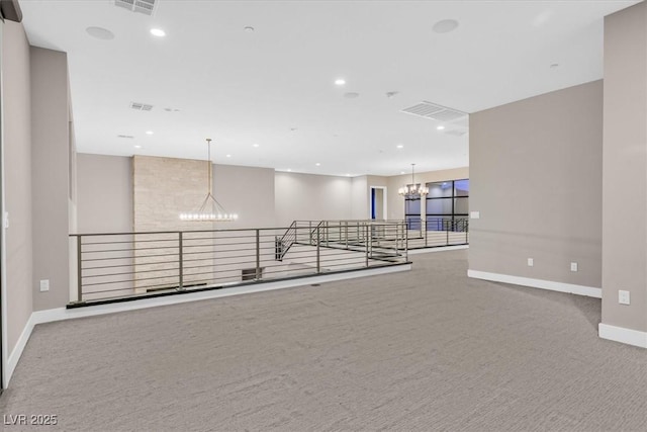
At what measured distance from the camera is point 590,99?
14.2ft

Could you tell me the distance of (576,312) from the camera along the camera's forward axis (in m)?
3.76

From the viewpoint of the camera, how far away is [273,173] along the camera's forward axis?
12.0m

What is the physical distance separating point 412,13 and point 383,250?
7.08 meters

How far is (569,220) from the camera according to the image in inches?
179

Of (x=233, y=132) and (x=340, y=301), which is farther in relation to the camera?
(x=233, y=132)

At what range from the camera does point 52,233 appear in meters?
3.45

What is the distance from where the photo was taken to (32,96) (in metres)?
3.38

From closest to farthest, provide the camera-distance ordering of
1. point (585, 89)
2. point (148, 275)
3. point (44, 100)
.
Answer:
point (44, 100)
point (585, 89)
point (148, 275)

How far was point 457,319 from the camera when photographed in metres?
3.54

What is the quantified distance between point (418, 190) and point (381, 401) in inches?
417

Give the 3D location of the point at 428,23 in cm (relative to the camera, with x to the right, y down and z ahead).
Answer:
(95, -174, 301)

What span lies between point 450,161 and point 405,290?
694 centimetres

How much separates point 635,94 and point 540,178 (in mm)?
2134

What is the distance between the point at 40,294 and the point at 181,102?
3102mm

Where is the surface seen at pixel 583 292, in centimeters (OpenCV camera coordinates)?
(347, 102, 444)

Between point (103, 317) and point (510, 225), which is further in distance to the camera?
point (510, 225)

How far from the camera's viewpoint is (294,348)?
277 centimetres

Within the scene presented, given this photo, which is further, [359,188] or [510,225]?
[359,188]

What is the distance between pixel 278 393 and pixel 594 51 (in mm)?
4519

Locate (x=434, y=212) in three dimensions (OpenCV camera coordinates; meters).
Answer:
(4.36, -0.12, 13.12)

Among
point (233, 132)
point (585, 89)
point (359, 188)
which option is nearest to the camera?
point (585, 89)

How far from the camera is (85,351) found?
2.73m
